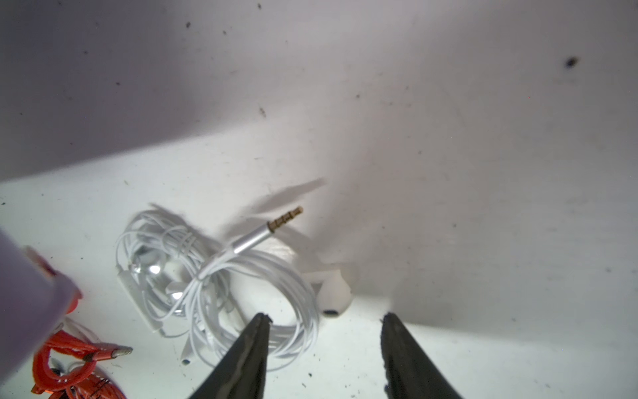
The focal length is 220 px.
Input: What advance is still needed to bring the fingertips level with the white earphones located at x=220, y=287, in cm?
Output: 2.2 cm.
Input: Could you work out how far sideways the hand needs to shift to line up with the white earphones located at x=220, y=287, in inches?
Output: 2.1 in left.
